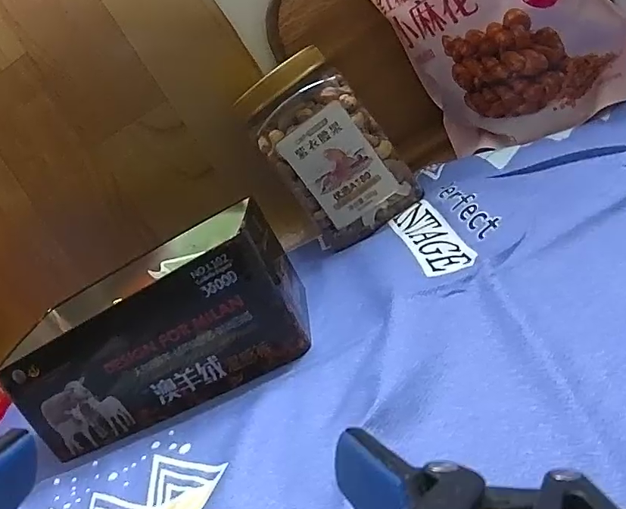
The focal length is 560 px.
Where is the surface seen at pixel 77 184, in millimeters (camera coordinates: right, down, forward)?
(-232, -73, 527)

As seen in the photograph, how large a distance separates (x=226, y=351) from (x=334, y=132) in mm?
201

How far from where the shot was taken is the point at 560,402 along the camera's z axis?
20.1 cm

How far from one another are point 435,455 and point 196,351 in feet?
0.568

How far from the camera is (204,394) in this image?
1.122 ft

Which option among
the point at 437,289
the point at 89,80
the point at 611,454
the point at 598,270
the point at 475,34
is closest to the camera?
the point at 611,454

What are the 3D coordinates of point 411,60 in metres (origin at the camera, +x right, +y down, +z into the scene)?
(0.096, -0.176, 0.495)

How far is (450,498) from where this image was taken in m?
0.082

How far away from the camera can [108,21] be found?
1.558 ft

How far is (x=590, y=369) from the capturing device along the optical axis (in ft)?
0.680

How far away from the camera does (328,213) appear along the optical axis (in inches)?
18.35

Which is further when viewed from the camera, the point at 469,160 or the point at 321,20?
the point at 321,20

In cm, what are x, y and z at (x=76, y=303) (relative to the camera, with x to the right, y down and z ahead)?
(-19.9, 4.0, 44.7)

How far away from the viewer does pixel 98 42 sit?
0.480 meters

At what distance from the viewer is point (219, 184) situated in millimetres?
548

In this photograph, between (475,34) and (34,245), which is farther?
(34,245)

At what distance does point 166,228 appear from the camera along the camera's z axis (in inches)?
21.89

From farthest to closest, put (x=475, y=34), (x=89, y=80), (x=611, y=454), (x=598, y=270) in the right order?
(x=89, y=80) → (x=475, y=34) → (x=598, y=270) → (x=611, y=454)

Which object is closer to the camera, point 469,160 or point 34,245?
point 469,160

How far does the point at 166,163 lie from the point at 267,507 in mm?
386

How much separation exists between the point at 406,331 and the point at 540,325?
0.071 metres

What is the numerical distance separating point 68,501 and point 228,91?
1.258 ft

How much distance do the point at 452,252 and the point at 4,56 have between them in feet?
1.461
